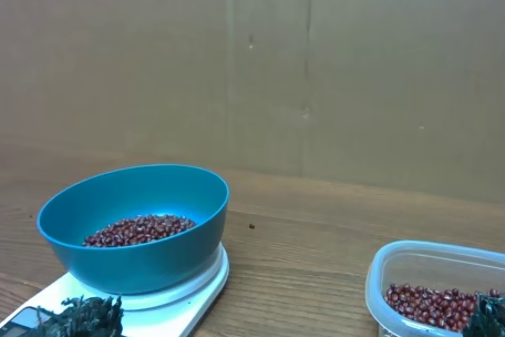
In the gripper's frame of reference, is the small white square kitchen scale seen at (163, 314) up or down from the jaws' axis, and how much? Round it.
16 centimeters down

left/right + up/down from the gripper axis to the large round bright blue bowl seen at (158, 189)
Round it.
16 centimeters left; 10 centimeters down

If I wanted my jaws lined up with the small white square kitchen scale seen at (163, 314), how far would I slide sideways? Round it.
12 centimeters left

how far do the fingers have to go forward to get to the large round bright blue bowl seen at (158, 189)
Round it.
About 30 centimeters

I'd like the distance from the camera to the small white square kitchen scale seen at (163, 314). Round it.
About 31 centimeters

